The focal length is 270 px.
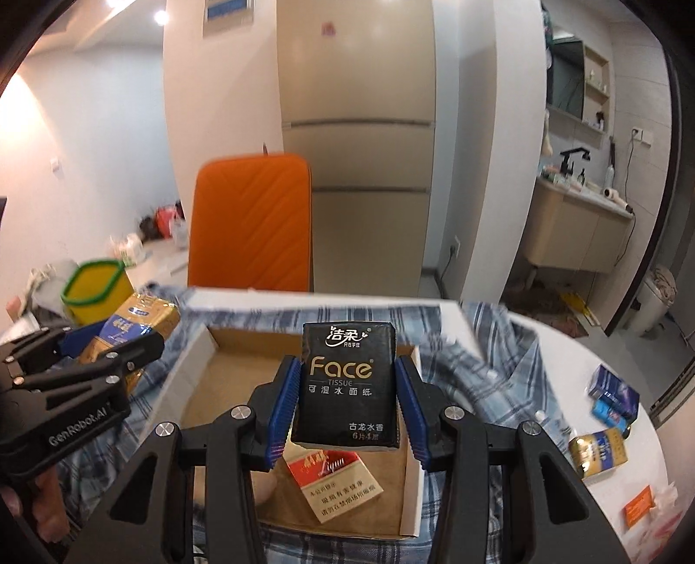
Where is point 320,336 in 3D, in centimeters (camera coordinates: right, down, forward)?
(-1.3, 2.1, 12.8)

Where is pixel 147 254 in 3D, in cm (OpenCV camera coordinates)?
(-198.9, -37.7, 208.8)

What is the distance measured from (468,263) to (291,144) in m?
0.896

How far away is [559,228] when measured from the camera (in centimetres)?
92.0

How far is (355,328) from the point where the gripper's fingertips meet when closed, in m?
0.019

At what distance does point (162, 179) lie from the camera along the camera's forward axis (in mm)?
2389

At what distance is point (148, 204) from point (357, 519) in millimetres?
3348

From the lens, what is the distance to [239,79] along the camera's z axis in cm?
98.6

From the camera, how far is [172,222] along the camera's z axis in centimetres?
204.1

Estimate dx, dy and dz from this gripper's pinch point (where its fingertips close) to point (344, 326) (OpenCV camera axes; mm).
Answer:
(-3, -20, 1)

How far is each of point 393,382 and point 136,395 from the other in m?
0.302

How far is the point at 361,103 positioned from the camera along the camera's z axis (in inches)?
27.29

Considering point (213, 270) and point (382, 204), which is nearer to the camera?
point (213, 270)

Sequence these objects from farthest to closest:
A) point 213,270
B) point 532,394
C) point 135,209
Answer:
point 135,209 > point 213,270 > point 532,394

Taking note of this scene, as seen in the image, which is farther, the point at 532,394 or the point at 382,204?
the point at 382,204

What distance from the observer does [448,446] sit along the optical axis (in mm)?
63

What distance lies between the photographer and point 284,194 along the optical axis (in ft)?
1.620

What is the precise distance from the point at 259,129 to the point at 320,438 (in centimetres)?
149.3

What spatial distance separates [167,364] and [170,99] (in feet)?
5.460

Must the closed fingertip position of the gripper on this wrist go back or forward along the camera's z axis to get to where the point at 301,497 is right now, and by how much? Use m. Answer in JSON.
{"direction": "forward", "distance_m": 0.041}

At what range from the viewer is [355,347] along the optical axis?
0.403 feet

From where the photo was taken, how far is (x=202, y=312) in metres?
0.350

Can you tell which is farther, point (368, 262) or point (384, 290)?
point (384, 290)

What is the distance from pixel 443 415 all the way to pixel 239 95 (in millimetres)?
1580

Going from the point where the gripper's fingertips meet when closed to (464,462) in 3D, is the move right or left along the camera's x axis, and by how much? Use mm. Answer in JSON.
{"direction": "right", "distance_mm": 28}

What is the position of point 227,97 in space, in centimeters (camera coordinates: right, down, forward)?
(-64.8, -105.5, 104.8)

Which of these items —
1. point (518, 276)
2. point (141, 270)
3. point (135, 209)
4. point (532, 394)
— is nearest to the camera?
point (532, 394)
